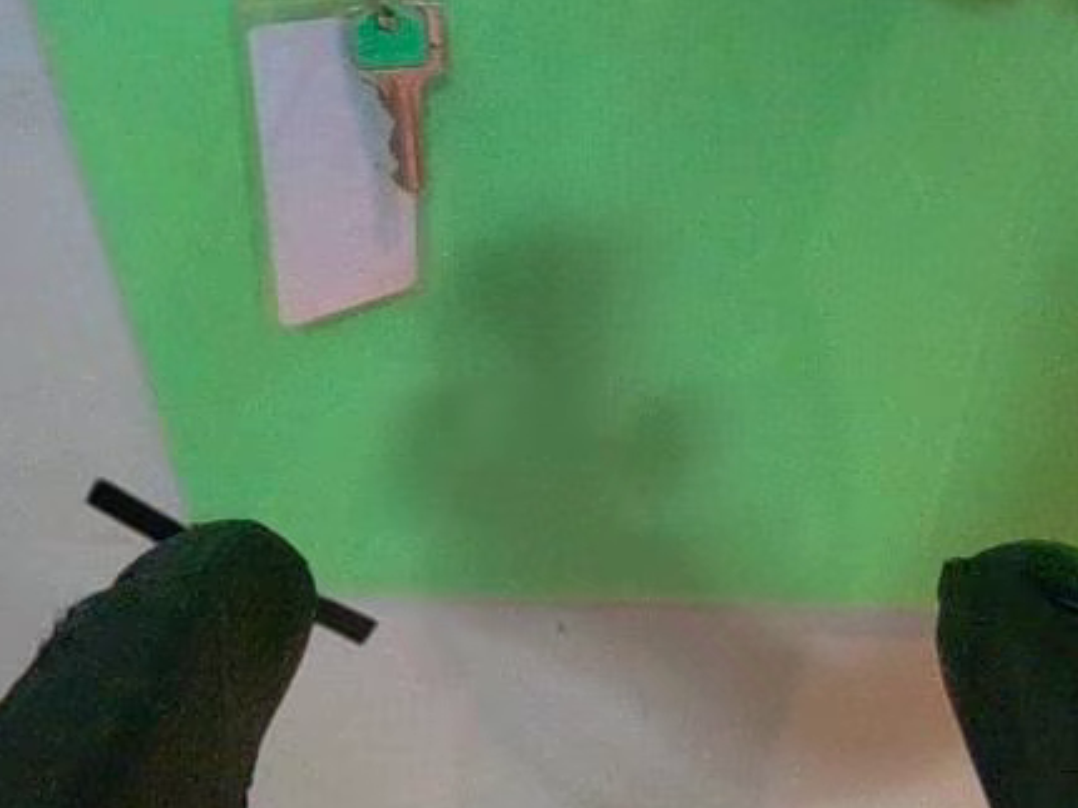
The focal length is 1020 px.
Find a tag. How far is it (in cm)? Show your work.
Position in the image: (344, 227)
Endpoints: (319, 21), (351, 307)
Size in pixels = √((351 − 319)² + (307 − 21)²) = 288 px
True size ≈ 7.7 cm
Depth = focal length × true size ÷ size in pixels = 1020 × 7.7 ÷ 288 = 27.3 cm
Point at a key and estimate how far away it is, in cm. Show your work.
Position in the image: (399, 46)
Endpoints: (399, 6), (399, 184)
Size in pixels = 184 − 6 = 178 px
True size ≈ 4.6 cm
Depth = focal length × true size ÷ size in pixels = 1020 × 4.6 ÷ 178 = 26.4 cm
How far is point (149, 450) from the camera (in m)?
0.38
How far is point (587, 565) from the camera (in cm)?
40.9
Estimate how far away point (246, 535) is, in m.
0.09
